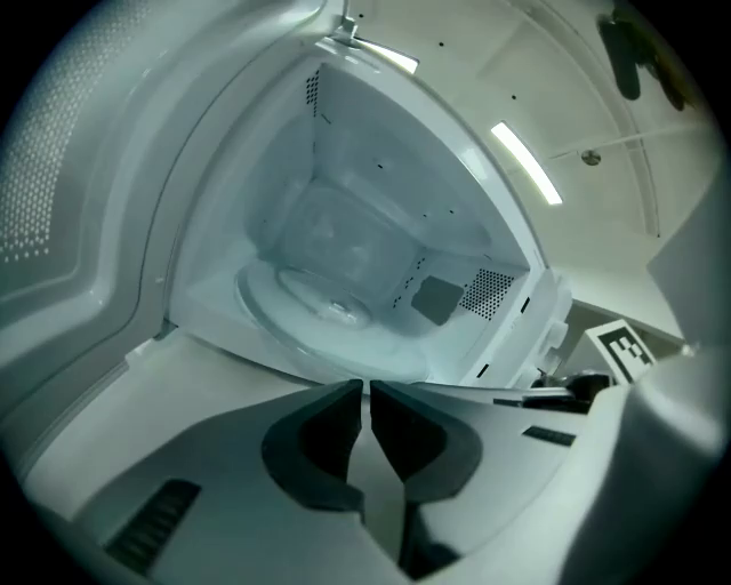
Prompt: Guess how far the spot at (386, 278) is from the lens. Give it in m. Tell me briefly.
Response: Measured from the camera, the spot at (386, 278) is 0.395 metres away.

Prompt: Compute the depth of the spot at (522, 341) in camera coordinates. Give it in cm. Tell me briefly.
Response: The spot at (522, 341) has a depth from the camera of 17.4 centimetres.

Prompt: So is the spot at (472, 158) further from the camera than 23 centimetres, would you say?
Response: no

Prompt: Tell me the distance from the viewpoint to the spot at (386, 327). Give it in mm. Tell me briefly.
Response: The depth of the spot at (386, 327) is 281 millimetres.

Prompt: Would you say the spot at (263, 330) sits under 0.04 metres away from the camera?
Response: no

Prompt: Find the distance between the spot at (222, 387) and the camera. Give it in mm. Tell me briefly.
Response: The spot at (222, 387) is at a depth of 90 millimetres.

